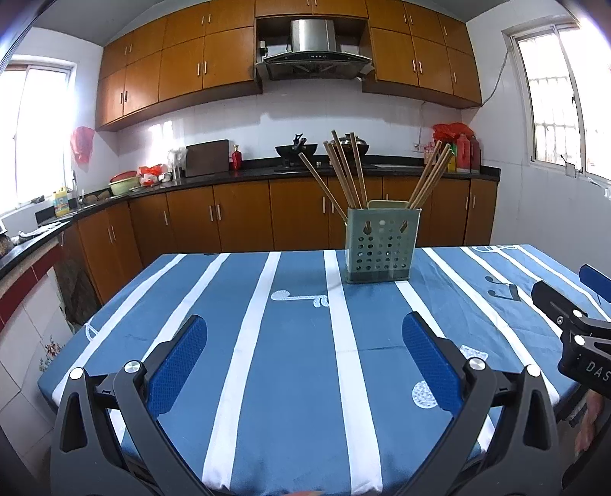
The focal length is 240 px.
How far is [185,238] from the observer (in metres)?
1.568

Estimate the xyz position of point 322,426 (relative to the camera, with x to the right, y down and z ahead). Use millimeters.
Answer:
(17, 171, 178)

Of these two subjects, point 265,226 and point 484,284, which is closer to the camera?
point 484,284

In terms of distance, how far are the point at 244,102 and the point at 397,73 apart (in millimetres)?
1317

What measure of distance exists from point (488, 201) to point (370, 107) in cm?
134.2

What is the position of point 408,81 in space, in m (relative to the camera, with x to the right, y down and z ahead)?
(0.818, -1.319, 1.392)

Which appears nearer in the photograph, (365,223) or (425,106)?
(365,223)

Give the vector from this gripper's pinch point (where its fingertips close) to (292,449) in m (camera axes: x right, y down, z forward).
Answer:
(-0.011, 0.147, 0.023)

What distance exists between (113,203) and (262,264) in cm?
151.7

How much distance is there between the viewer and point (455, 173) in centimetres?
155.2

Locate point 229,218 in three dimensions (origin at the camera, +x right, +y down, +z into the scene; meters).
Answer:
(-0.508, -0.199, 1.535)

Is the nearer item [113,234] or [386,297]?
[386,297]

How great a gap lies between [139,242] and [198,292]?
161.0 centimetres

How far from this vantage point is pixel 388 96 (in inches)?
69.10

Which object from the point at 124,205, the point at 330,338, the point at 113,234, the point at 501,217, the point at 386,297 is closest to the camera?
the point at 330,338

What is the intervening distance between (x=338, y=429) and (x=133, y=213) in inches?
76.01

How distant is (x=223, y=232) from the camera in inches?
61.85

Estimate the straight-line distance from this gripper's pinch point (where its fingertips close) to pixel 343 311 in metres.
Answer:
0.243

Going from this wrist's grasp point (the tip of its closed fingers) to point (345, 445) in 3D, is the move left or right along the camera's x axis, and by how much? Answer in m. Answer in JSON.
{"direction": "right", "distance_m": 0.037}

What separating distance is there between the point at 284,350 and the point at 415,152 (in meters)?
2.246

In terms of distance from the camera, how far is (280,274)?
18.70 inches

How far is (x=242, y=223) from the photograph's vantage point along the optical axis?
155.2 centimetres

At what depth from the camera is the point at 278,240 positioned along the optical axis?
161.4 cm

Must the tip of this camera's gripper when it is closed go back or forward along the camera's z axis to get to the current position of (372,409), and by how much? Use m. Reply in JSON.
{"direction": "forward", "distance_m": 0.060}

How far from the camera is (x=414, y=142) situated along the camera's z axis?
1914 millimetres

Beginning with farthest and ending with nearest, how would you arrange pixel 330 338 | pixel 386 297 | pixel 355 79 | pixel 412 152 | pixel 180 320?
pixel 412 152, pixel 355 79, pixel 386 297, pixel 180 320, pixel 330 338

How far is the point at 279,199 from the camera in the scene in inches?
59.34
